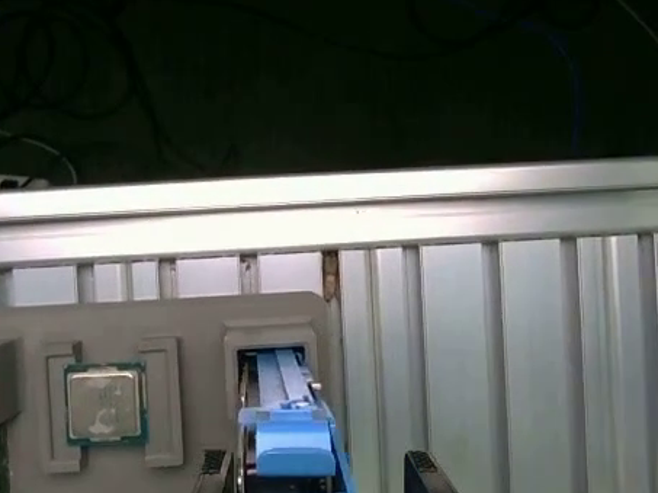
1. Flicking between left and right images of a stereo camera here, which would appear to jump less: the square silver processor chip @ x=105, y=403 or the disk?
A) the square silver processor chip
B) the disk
A) the square silver processor chip
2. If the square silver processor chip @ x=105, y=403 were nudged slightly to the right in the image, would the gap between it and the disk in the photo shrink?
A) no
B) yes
B) yes
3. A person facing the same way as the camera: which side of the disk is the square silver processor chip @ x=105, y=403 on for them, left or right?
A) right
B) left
B) left
